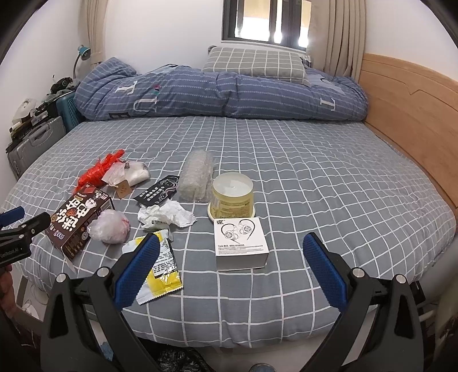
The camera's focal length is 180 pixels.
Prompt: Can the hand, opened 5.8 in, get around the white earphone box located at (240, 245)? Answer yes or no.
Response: Yes.

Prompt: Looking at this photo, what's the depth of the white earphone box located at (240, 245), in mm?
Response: 222 mm or so.

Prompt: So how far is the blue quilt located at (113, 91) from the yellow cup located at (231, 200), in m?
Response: 1.015 m or so.

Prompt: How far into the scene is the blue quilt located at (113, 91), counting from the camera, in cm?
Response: It's about 73.8 cm away.

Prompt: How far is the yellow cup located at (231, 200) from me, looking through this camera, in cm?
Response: Estimated at 26.4 cm.

